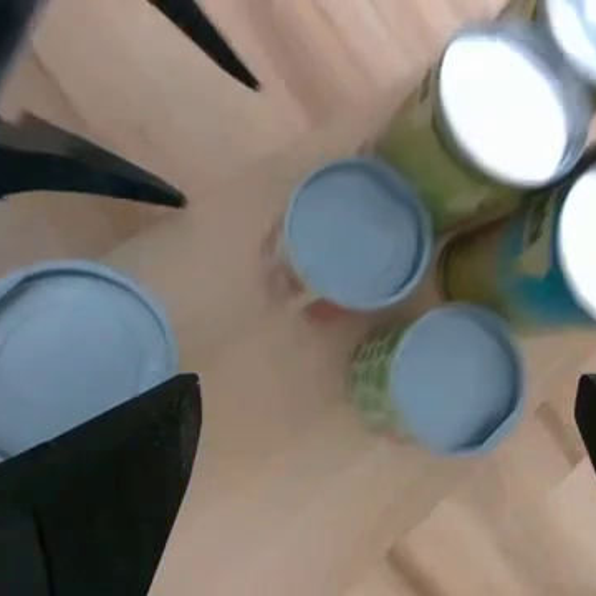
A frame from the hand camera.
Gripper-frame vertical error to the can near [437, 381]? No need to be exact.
Go 6 cm down.
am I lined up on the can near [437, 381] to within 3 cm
no
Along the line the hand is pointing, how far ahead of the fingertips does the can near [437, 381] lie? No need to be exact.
Close to 11 cm.
